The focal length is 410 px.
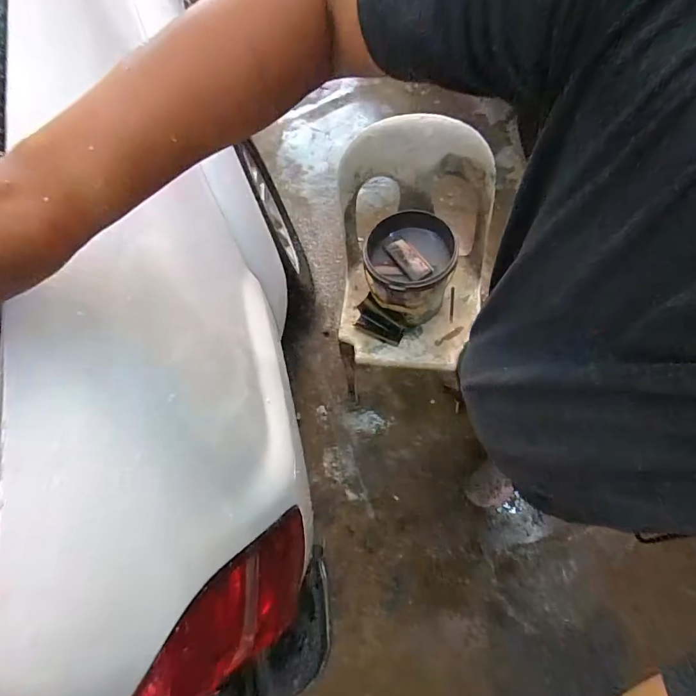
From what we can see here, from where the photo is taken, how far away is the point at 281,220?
168.1 cm

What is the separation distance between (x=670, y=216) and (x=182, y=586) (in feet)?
1.57

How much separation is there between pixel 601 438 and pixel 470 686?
1312 millimetres

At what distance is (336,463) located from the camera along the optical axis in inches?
61.23

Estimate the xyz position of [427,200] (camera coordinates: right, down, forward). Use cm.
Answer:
(23.1, -42.7, 120.3)

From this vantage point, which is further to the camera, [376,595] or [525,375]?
[376,595]

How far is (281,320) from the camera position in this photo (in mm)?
1198

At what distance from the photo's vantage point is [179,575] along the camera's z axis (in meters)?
0.33

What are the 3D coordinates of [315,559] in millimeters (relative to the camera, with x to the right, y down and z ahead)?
(-55, 357, 700)

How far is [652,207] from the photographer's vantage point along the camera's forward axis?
1.063 feet

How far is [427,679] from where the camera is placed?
4.292ft

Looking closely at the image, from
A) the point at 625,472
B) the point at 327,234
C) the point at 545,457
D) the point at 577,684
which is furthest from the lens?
the point at 327,234

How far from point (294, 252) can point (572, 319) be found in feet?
4.70

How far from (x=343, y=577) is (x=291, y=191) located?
167.9cm

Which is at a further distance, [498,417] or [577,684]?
[577,684]

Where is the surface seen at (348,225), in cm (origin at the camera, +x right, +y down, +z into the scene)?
(0.1, -35.3, 119.4)

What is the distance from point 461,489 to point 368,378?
52.4 cm

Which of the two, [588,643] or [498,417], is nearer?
[498,417]

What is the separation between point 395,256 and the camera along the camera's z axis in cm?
109.5

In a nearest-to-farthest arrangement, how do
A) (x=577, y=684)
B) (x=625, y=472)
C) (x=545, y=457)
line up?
(x=625, y=472), (x=545, y=457), (x=577, y=684)

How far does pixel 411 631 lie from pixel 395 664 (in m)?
0.11

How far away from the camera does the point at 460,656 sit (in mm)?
1321

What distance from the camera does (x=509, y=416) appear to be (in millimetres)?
434
